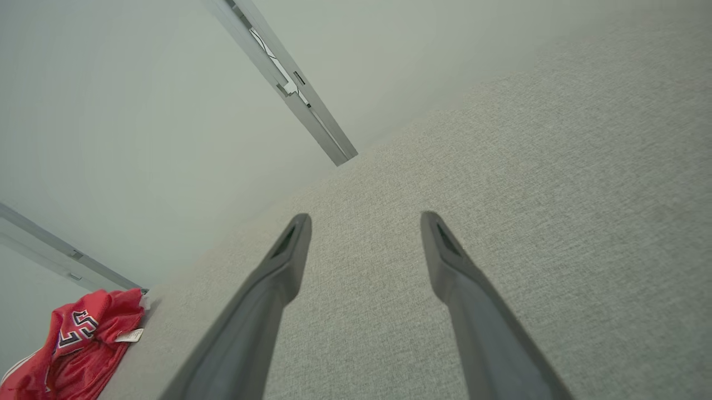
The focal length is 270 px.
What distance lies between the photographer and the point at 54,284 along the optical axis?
0.80 m

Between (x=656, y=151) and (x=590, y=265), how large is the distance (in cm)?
10.0

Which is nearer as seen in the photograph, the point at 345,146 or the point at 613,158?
the point at 613,158

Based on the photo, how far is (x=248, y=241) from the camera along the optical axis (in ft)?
1.40

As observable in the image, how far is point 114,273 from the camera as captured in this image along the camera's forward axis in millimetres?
996

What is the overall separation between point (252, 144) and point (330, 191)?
1.438ft

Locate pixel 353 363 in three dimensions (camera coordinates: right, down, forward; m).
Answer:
(-0.001, 0.116, 0.192)

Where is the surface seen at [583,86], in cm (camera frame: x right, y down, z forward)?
(22.0, -10.9, 25.8)

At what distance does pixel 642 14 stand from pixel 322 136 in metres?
0.60

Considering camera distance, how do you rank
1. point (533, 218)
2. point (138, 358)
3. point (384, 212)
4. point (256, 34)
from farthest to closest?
point (256, 34), point (138, 358), point (384, 212), point (533, 218)

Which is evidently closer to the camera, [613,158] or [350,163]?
[613,158]

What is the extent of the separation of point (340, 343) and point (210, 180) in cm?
73.2

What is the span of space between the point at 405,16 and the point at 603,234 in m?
0.58

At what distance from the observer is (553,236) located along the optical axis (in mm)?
176

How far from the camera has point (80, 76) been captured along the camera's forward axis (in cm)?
61.9

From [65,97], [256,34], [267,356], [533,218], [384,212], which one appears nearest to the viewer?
[267,356]

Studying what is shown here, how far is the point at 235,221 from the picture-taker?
2.882ft

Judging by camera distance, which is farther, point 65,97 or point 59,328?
point 65,97

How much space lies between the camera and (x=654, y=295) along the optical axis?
0.13 meters

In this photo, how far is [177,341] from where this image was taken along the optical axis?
13.43 inches

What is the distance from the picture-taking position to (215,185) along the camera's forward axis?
80.2cm

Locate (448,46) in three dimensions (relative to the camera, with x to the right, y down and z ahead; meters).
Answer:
(0.207, -0.343, 0.610)

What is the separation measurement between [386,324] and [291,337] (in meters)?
0.09
